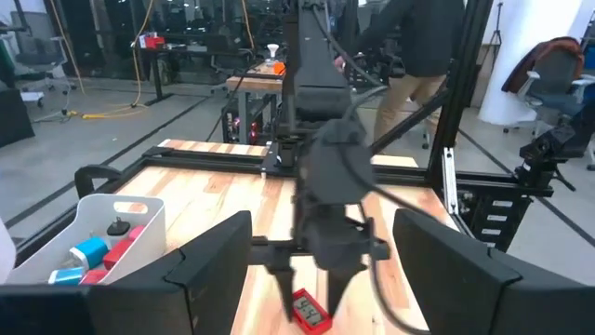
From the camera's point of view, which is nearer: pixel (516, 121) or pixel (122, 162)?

pixel (122, 162)

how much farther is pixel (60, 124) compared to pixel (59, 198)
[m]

1.53

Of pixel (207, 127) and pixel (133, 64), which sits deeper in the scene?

pixel (133, 64)

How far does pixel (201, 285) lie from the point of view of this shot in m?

0.06

